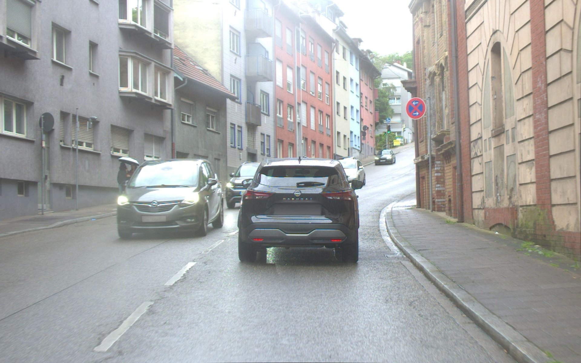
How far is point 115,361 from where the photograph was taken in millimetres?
8043

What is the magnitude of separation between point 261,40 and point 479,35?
42.9m

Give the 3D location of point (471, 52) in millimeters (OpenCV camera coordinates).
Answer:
(4013, -2725, 22767)

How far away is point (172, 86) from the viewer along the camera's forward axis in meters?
46.2

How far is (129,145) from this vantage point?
41771mm

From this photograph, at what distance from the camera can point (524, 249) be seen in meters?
15.9

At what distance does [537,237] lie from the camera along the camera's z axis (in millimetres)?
17028

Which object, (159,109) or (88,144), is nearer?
(88,144)

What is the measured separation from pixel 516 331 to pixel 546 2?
816 centimetres

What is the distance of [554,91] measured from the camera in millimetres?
15549

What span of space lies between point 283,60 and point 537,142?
174 feet

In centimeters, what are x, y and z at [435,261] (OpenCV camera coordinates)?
(213, 121, 1499)

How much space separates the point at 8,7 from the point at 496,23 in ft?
47.6

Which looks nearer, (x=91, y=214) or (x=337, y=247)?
(x=337, y=247)

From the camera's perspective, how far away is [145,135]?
43044 millimetres

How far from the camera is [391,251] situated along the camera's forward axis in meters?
18.0

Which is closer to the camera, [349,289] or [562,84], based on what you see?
[349,289]

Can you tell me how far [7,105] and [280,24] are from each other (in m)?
35.1

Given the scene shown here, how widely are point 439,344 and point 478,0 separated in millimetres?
14206

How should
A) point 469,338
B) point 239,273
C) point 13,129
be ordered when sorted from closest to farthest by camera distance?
point 469,338 → point 239,273 → point 13,129

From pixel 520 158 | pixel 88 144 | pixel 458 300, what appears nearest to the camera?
pixel 458 300

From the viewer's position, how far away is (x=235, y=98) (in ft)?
189

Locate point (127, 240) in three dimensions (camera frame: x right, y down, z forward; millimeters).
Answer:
(-3269, 1268, 21093)
